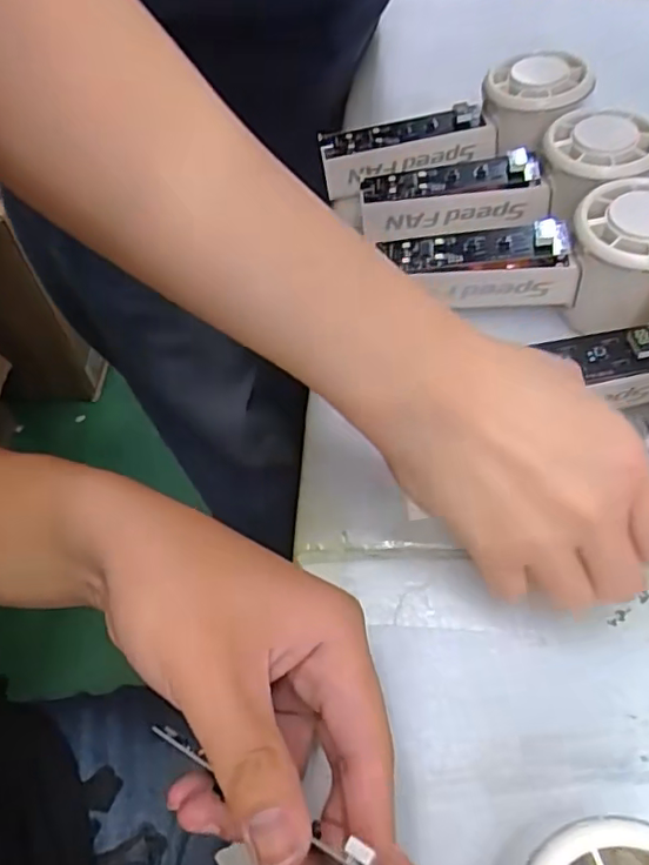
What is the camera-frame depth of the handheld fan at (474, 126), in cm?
37.6
